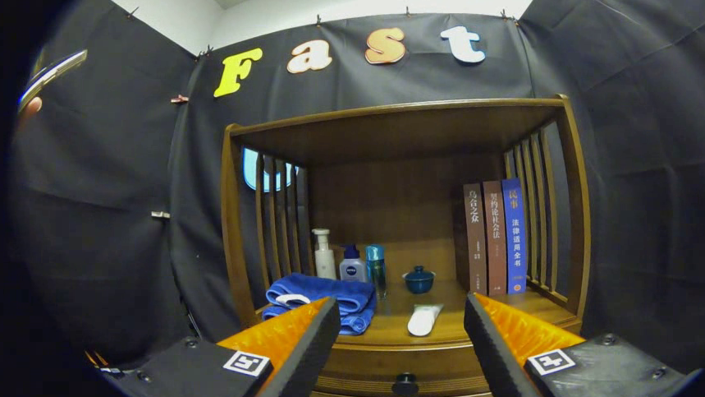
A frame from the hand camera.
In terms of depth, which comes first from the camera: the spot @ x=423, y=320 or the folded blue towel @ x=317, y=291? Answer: the spot @ x=423, y=320
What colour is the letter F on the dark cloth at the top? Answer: The letter F is yellow.
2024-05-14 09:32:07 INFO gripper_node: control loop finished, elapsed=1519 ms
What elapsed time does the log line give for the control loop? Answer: 1519 ms
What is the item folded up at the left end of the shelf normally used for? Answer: It looks like a towel, which is normally used for drying things.
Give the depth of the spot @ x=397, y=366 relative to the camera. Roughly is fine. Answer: approximately 13 in
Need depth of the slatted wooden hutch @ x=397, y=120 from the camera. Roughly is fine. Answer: approximately 15 in
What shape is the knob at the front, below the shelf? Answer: Round
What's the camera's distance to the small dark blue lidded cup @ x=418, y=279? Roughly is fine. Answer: approximately 21 in
